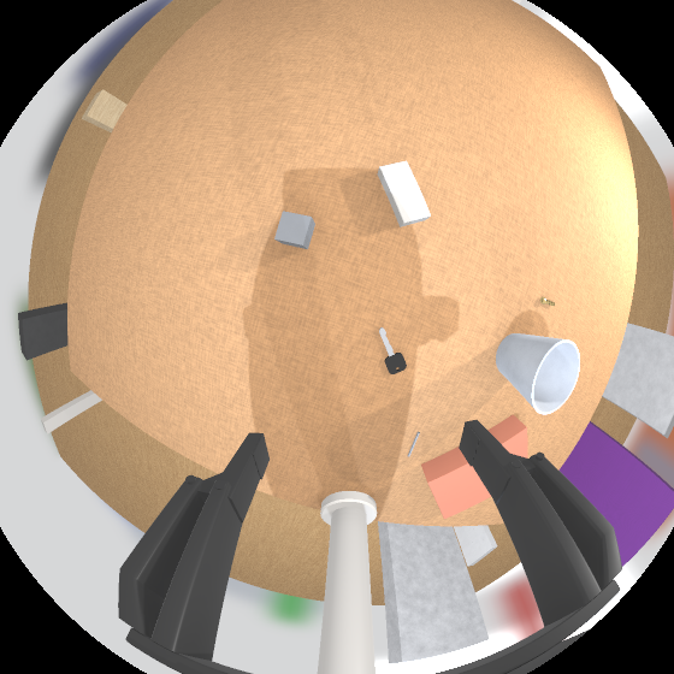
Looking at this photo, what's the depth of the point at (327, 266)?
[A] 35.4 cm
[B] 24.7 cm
B
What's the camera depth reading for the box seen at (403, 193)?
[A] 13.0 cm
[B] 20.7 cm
B
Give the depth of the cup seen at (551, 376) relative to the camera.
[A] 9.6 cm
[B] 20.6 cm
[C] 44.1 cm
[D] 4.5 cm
B
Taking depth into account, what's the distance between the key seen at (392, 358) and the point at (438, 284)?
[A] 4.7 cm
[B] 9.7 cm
B
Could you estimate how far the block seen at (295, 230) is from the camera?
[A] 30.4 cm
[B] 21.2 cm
B
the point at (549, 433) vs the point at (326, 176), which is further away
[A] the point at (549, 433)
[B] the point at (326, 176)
A
